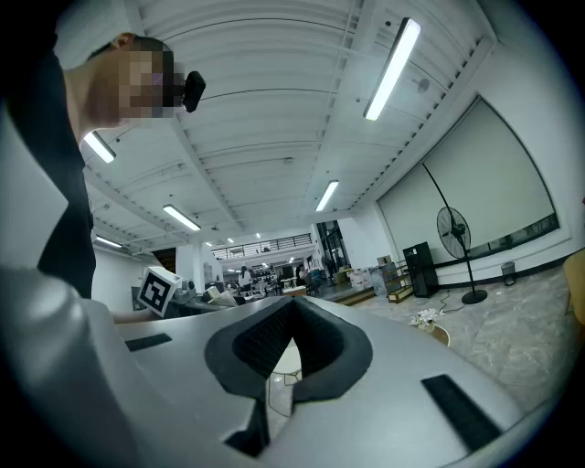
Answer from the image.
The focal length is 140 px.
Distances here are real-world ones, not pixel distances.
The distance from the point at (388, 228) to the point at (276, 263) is 4.0 m.
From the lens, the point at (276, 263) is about 5.1 m away.
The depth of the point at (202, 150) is 1.6 m.
